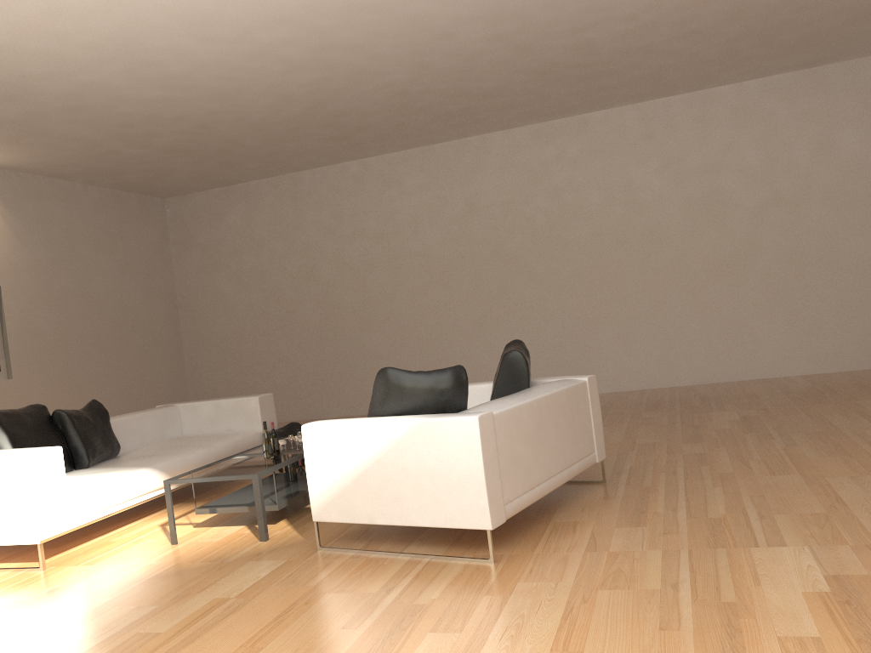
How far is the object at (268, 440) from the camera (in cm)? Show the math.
Edges: (266, 421), (268, 459)
Physical size ≈ 26.8 cm
Apparent size = √((268 − 266)² + (459 − 421)²) = 38 px
Focal length ≈ 750 px
Distance = focal length × physical size ÷ apparent size = 750 × 26.8 ÷ 38 = 528.9 cm
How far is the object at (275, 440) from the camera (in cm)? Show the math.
Edges: (273, 422), (275, 457)
Physical size ≈ 25.9 cm
Apparent size = √((275 − 273)² + (457 − 422)²) = 35 px
Distance = focal length × physical size ÷ apparent size = 750 × 25.9 ÷ 35 = 555.0 cm
